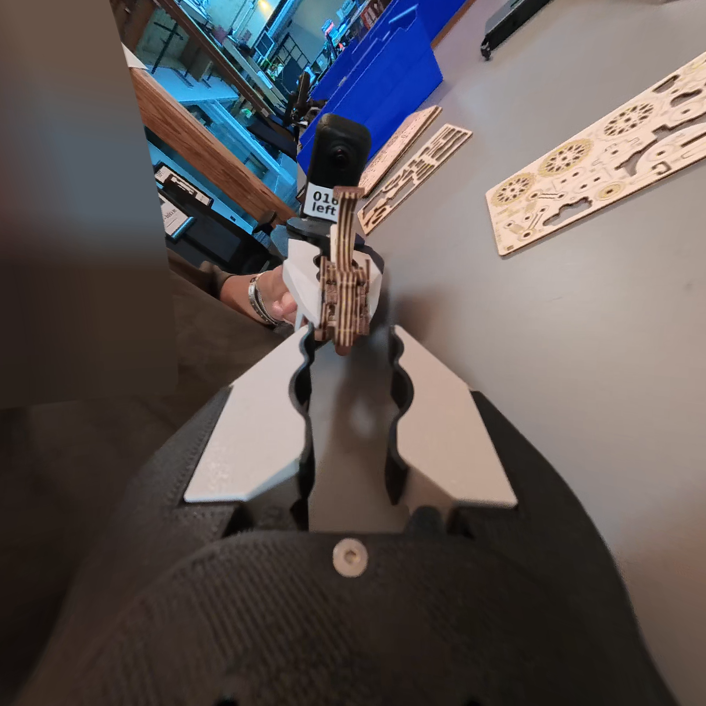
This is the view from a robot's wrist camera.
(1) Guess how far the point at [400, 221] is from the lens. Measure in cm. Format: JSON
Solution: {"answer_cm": 36.2}
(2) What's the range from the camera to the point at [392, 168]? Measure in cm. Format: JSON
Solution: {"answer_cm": 47.0}
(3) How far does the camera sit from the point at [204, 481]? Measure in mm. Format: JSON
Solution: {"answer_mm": 65}
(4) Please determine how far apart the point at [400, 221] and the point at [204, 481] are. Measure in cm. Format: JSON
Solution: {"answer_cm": 36.3}
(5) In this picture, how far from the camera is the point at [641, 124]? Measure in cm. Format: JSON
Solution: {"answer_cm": 19.2}
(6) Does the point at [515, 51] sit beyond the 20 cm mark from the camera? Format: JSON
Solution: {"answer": true}
